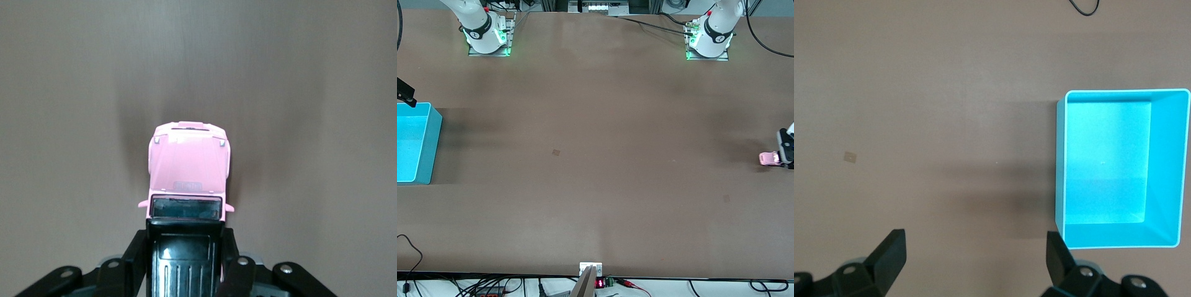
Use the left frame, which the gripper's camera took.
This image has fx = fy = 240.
**Has the pink hood at (190,166) got more than 9 cm of space between it and the camera? Return a boolean.**
True

**Has pixel (253,37) got more than 10 cm of space between it and the camera? Return a boolean.**
True

**Has the black ribbed roof at (184,257) got more than 6 cm of space between it and the camera? Return a boolean.**
True

**Has pixel (111,57) got more than 6.7 cm of space between it and the camera? Return a boolean.**
True

**Has pixel (321,189) got more than 37 cm of space between it and the camera? Return a boolean.**
False

**Has pixel (32,148) got more than 39 cm of space between it and the camera? Return a boolean.**
False

**At what distance from the camera does pixel (298,187) appear in centimetres? A rough figure will do.**
Pixel (298,187) is at a depth of 17 cm.

